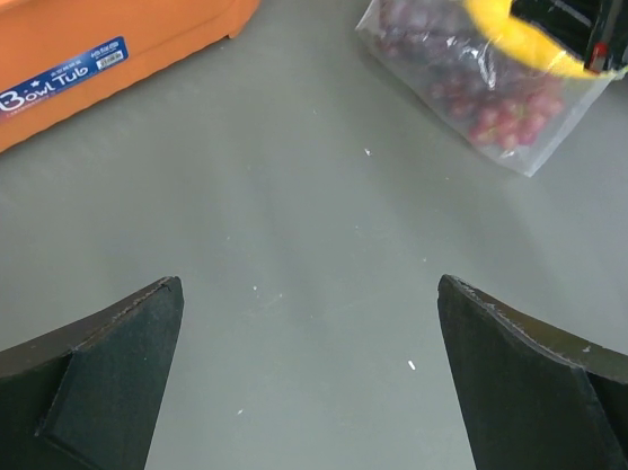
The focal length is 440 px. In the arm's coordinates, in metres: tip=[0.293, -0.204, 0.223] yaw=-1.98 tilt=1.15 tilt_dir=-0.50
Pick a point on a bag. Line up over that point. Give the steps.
Bag: at (480, 83)
Where the gripper would land: (257, 323)
Offset right in the picture ≈ 0.194 m
Offset up in the picture ≈ 0.215 m
Picture right, in the arm's axes = (cos(yaw), sin(yaw)) = (cos(-1.98), sin(-1.98)) = (-0.398, -0.917)
Picture up, in the arm's axes = (-sin(yaw), cos(yaw)) = (0.917, -0.398)
Move = offset right · picture right + offset up · picture up = 0.194 · (-0.398, -0.917) + 0.215 · (0.917, -0.398) = (0.120, -0.263) m
New position = tip + move = (0.293, -0.204) + (0.120, -0.263) = (0.413, -0.467) m
Length of the move = √(0.120² + (-0.263)²) = 0.289 m
Already lined up (within 0.02 m)? 0.289 ≥ 0.02, so no
